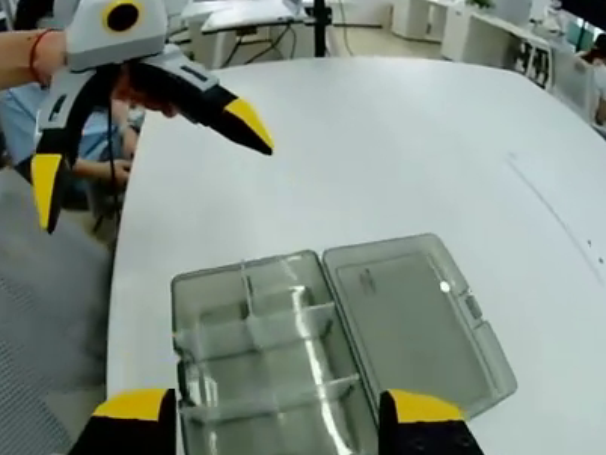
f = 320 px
[INFO] the spot at <508, 127> depth value (metres): 0.53
[INFO] the spot at <249, 160> observed depth (metres): 0.41
[INFO] measured depth of the spot at <487, 65> (metres): 3.06
[INFO] farther from lens, the spot at <232, 374> or the spot at <499, 133>: spot at <499, 133>
[INFO] depth at the spot at <20, 134> (metres): 0.61
[INFO] d(the spot at <20, 134>, the spot at <508, 127>) (metres): 1.21
[INFO] est. distance the spot at <232, 374> to the spot at <59, 279> (metres): 0.18
[INFO] the spot at <59, 279> distance to camera (metres): 0.23
